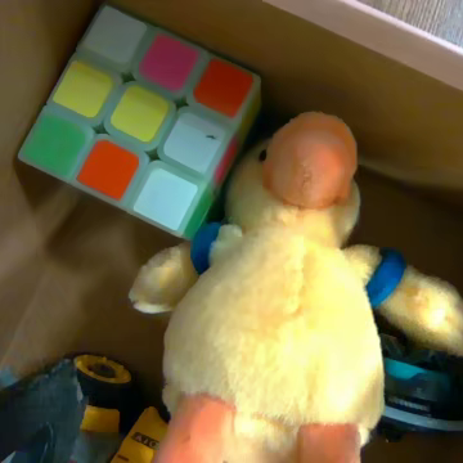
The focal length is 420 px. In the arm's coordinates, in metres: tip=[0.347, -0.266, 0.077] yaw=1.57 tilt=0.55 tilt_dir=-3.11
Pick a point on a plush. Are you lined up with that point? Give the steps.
Plush: pixel (273, 360)
Spot straight below the gripper: (281, 376)
Error right in the image ≈ -0.002 m
Error up in the image ≈ 0.003 m
Image right, in the arm's axes = (cos(yaw), sin(yaw)) = (cos(1.57), sin(1.57)) = (0.001, 1.000)
Image up, in the arm's axes = (-sin(yaw), cos(yaw)) = (-1.000, 0.001)
Move = error right × image right + error up × image up = -0.002 × (0.001, 1.000) + 0.003 × (-1.000, 0.001) = (-0.003, -0.002) m
New position = tip + move = (0.347, -0.266) + (-0.003, -0.002) = (0.344, -0.268) m
Distance to move = √((-0.003)² + (-0.002)²) = 0.004 m
Lined up (within 0.02 m)? 0.004 < 0.02, so yes
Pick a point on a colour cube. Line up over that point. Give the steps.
Colour cube: pixel (147, 116)
Spot straight below the gripper: (281, 376)
Error right in the image ≈ -0.042 m
Error up in the image ≈ 0.071 m
Image right, in the arm's axes = (cos(yaw), sin(yaw)) = (cos(1.57), sin(1.57)) = (0.001, 1.000)
Image up, in the arm's axes = (-sin(yaw), cos(yaw)) = (-1.000, 0.001)
Move = error right × image right + error up × image up = -0.042 × (0.001, 1.000) + 0.071 × (-1.000, 0.001) = (-0.071, -0.042) m
New position = tip + move = (0.347, -0.266) + (-0.071, -0.042) = (0.276, -0.308) m
Distance to move = √((-0.071)² + (-0.042)²) = 0.082 m
Lined up to begin with (within 0.02 m)? 0.082 ≥ 0.02, so no
